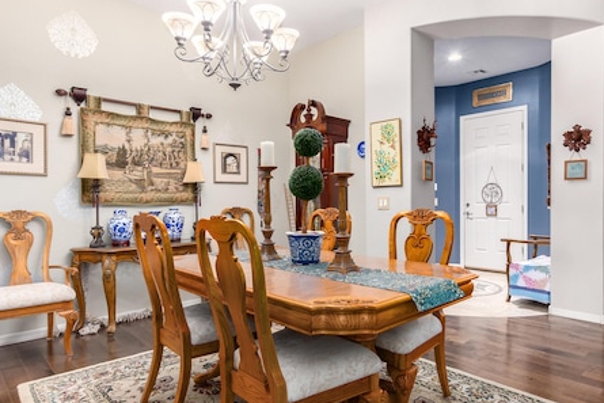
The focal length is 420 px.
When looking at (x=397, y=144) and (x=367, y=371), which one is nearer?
(x=367, y=371)

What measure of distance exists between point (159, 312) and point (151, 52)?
286 cm

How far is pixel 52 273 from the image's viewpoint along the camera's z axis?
3.62 m

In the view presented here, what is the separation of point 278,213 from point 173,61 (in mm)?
1966

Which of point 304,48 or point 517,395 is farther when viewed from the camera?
point 304,48

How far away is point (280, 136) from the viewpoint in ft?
16.9

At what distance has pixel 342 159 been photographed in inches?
72.0

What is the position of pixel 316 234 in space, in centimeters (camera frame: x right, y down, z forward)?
(8, 17, 216)

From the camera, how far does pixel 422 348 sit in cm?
188

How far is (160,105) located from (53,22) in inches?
40.7

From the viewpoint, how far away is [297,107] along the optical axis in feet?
14.5

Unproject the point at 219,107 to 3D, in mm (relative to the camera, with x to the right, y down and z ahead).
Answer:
(-871, -996, 4607)

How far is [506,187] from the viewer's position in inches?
233

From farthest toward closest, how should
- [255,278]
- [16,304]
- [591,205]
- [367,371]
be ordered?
[591,205] > [16,304] > [367,371] > [255,278]

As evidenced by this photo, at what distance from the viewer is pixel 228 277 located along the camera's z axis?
1.49m

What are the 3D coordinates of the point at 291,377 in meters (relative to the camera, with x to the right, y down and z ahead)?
(-0.03, 0.60, 1.45)

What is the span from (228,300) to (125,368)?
1.68 m

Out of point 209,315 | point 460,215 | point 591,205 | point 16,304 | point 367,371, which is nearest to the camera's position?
point 367,371

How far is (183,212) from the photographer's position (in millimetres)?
4341

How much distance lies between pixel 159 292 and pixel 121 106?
2396mm

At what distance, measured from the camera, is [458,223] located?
645 cm

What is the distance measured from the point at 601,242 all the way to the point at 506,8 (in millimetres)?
2128

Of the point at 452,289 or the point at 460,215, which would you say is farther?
the point at 460,215
